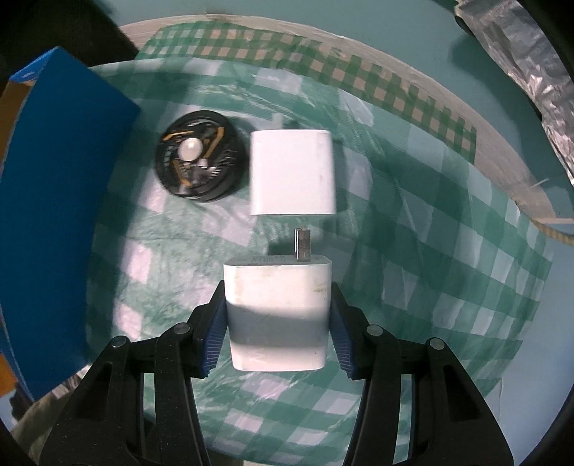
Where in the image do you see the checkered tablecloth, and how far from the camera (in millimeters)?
(448, 272), 139 millimeters

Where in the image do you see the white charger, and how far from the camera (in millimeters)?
(277, 315), 100 millimeters

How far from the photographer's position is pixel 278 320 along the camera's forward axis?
10.0cm

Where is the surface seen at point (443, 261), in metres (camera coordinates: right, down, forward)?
(0.132, 0.023, 0.139)

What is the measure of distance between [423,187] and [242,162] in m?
0.132

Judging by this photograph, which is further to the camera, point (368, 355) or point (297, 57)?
point (297, 57)

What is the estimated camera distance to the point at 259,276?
3.92 inches

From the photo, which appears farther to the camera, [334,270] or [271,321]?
[334,270]

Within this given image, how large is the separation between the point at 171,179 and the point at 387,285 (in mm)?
161

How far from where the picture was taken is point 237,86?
140 millimetres

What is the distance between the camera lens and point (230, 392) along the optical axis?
0.495 ft

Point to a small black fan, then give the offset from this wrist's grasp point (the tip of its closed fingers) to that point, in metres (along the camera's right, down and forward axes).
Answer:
(199, 156), offset (-0.047, -0.080, -0.012)

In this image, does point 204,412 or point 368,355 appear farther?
point 204,412

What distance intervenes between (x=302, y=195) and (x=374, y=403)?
0.329 feet

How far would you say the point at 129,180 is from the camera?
0.148 metres

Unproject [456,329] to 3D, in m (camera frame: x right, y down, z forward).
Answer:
(0.164, 0.090, 0.139)

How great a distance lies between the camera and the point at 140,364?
61 mm

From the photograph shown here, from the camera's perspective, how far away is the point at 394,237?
0.462ft

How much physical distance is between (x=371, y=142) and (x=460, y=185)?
3.49 inches

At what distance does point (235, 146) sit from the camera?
0.119 meters
